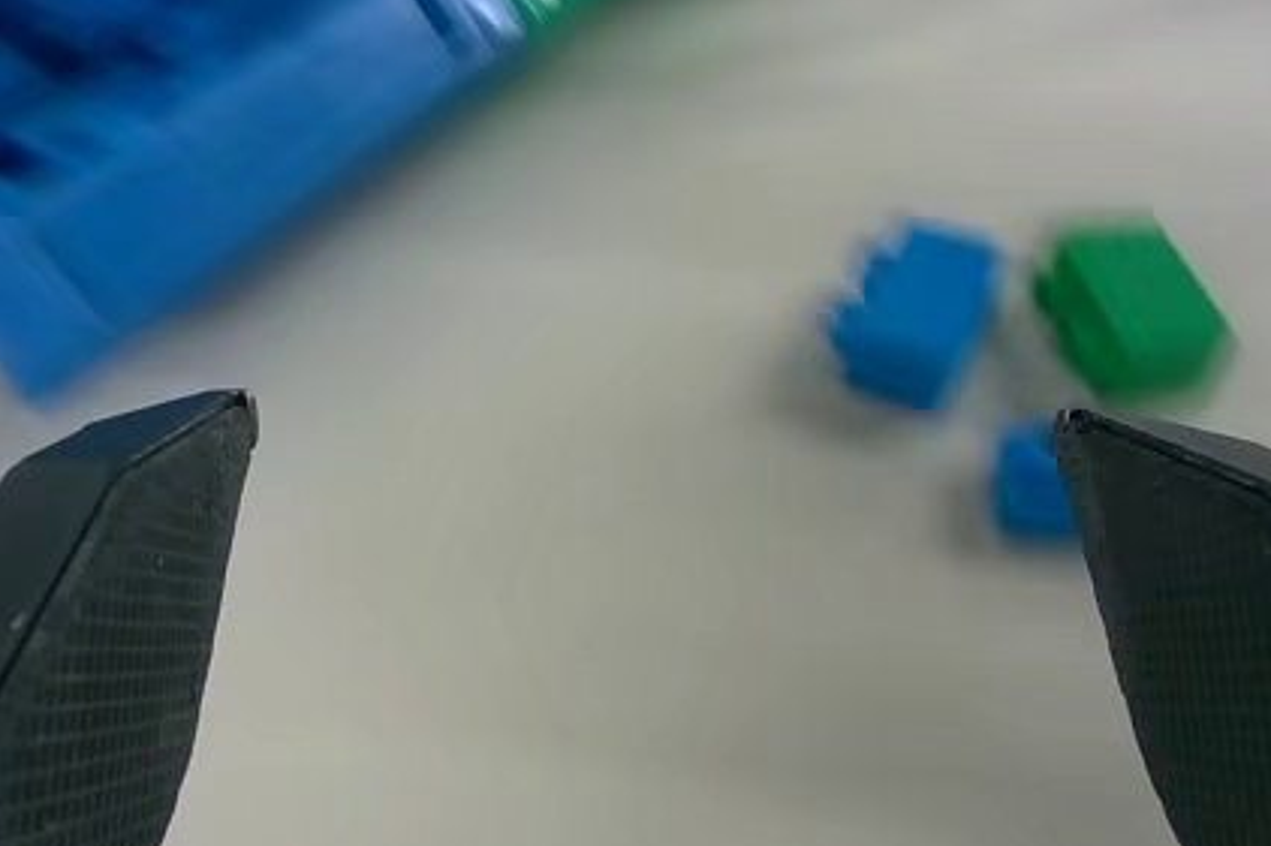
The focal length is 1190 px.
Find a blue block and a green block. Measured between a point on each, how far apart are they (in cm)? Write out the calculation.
Blue block: at (908, 338), depth ~ 20.5 cm
Green block: at (1139, 329), depth ~ 19.7 cm
Offset across the image ~ 3.7 cm
Depth offset = 20.5 - 19.7 = 0.8 cm
Straight-line distance = sqrt(offset across the image**2 + depth offset**2) = sqrt(3.7**2 + 0.8**2) = 3.8 cm
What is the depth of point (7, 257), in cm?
18.3
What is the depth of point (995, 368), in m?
0.207
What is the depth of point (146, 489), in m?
0.077
